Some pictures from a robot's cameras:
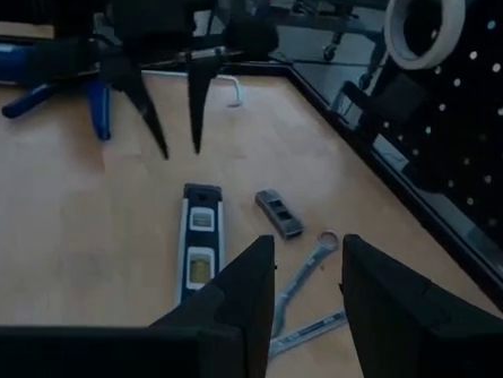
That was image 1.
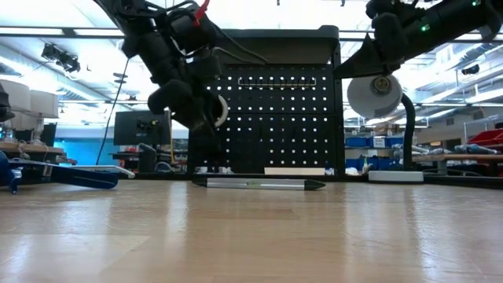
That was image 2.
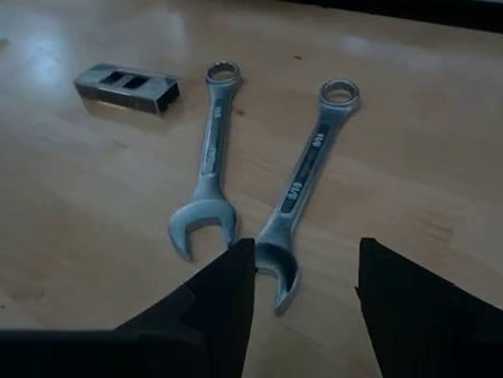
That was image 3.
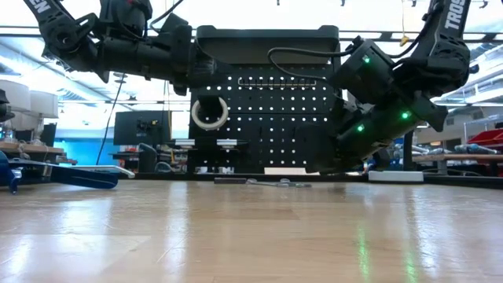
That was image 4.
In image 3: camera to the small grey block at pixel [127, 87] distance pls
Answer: 22.9 centimeters.
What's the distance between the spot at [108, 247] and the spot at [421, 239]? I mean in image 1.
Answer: 33.8 centimeters.
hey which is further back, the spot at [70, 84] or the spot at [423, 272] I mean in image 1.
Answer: The spot at [70, 84].
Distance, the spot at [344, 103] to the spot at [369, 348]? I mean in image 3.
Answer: 13.4 centimeters.
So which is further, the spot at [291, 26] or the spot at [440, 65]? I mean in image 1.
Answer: The spot at [291, 26].
